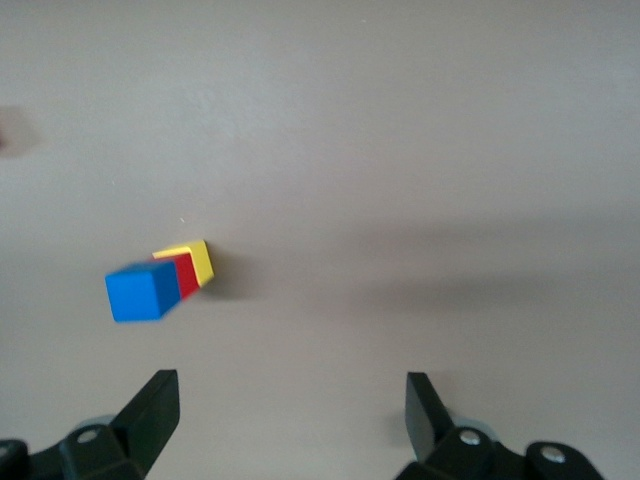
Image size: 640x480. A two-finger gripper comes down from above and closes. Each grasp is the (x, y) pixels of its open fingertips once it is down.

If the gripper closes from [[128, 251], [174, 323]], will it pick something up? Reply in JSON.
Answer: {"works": true}

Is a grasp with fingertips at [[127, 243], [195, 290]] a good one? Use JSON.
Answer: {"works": false, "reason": "slips"}

